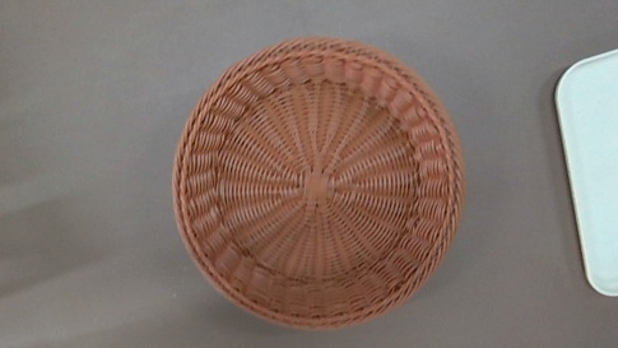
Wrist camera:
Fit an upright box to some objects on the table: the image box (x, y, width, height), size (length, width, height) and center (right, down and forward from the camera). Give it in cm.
1. brown wicker basket: [173, 37, 292, 292], [28.1, 27.8, 6.0], [0.9, 1.5, 52.4] cm

